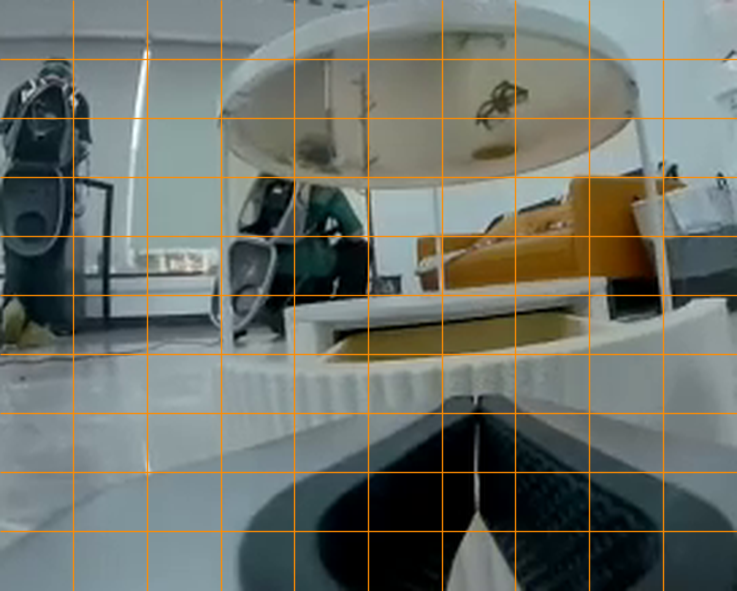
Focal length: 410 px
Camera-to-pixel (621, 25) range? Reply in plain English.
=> Somewhere near 1.53 m.
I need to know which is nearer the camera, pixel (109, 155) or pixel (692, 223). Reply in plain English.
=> Looks like pixel (692, 223).
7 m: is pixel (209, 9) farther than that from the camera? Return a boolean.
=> false
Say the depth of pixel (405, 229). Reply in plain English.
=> Roughly 3.64 m.
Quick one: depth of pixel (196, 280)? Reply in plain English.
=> I'd estimate 3.28 m.
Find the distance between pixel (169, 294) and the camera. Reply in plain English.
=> 3.22 m, roughly.
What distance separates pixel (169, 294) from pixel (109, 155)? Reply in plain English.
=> Around 1.31 m.
